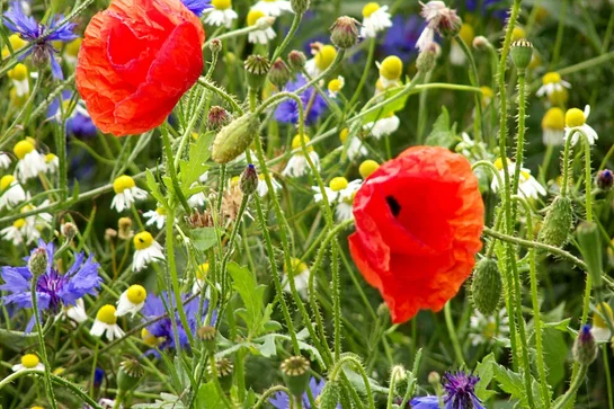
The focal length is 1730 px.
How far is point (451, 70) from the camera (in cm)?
107.2
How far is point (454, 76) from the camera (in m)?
1.09
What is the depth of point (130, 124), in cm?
57.9
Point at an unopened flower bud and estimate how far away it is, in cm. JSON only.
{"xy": [234, 139], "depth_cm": 57.8}
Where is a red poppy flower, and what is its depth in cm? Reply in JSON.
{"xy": [417, 228], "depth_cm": 55.5}
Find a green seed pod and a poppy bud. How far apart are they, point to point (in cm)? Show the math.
Green seed pod: at (487, 286), depth ≈ 61.4 cm
Poppy bud: at (592, 250), depth ≈ 54.2 cm
Offset across the image ≈ 2.9 cm
Depth offset = 61.4 − 54.2 = 7.2 cm
Total distance = √(offset across the image² + depth offset²) = √(2.9² + 7.2²) = 7.8 cm
